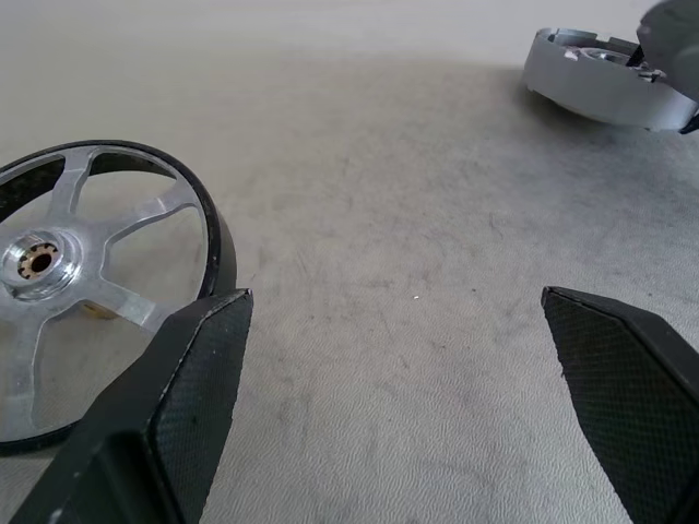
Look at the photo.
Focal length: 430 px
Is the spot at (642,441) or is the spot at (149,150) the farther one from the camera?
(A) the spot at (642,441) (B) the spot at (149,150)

B

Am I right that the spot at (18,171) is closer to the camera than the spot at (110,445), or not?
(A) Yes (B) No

B

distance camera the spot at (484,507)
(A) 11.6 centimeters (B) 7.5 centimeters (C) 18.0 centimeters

B

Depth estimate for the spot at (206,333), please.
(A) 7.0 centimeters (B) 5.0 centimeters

A

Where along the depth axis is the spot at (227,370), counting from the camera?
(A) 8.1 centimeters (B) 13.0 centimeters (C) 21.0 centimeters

A

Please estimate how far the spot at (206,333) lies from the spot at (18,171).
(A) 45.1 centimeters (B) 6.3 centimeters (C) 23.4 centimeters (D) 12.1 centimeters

B

